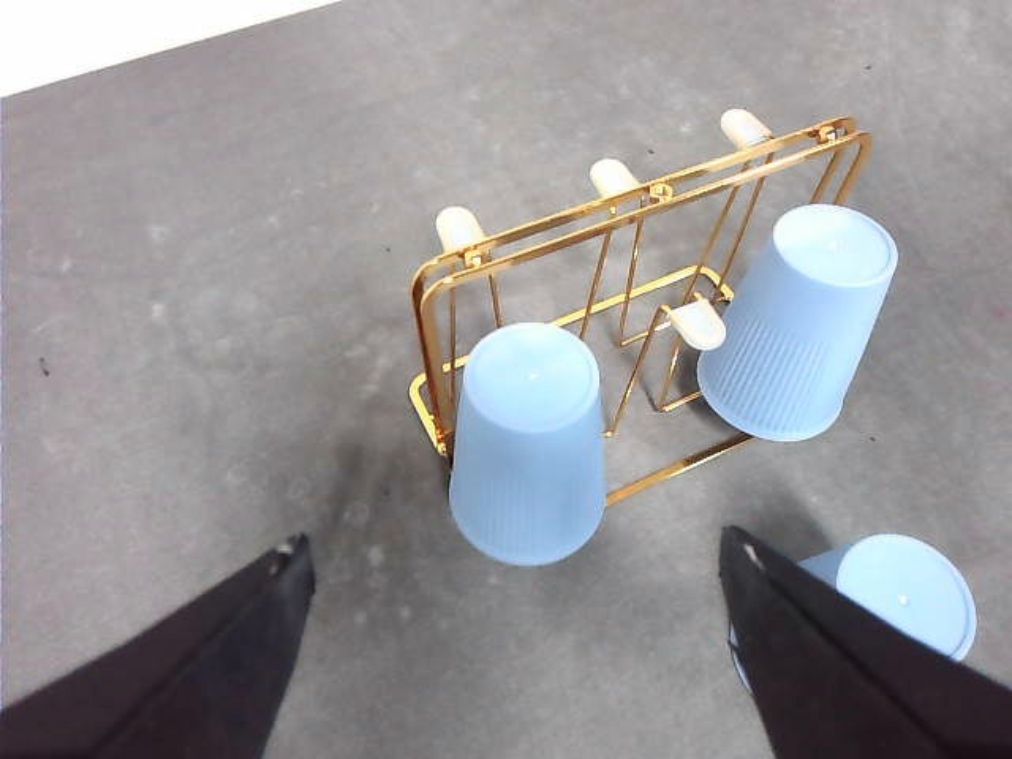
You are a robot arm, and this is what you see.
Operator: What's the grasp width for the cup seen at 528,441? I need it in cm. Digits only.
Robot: 6.4
